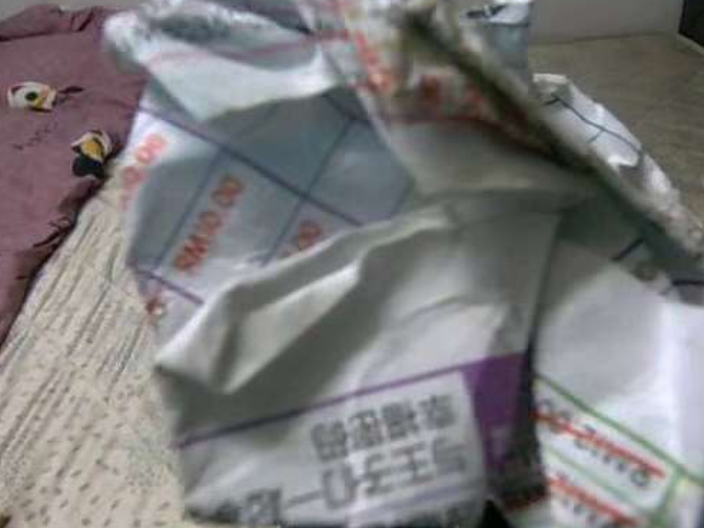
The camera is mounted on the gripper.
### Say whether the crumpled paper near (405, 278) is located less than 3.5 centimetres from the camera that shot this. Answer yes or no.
No.

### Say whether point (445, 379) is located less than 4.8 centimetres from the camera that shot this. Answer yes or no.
No.

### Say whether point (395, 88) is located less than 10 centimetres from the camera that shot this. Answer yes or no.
Yes.

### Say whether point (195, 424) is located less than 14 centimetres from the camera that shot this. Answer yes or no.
Yes.

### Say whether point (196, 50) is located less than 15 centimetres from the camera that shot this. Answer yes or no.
Yes.

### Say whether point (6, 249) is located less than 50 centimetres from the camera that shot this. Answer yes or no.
No.

